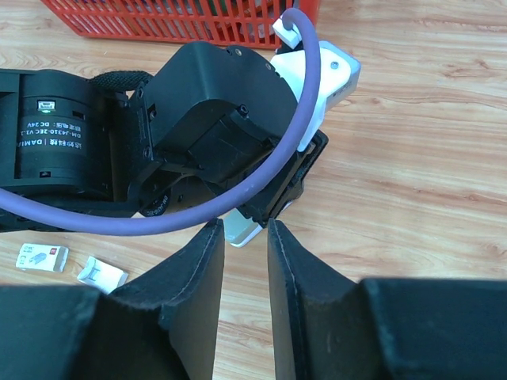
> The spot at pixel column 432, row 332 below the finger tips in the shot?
Yes.
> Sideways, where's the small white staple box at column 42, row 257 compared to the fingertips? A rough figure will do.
Relative to the jaws, the side-to-side position of the small white staple box at column 42, row 257 is 24 cm left.
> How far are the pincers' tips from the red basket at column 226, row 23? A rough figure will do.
The red basket at column 226, row 23 sits 38 cm from the gripper's fingertips.
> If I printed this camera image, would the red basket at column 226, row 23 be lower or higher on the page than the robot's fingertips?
The red basket at column 226, row 23 is higher in the camera image.
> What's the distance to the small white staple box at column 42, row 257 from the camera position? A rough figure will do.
The small white staple box at column 42, row 257 sits 41 cm from the camera.
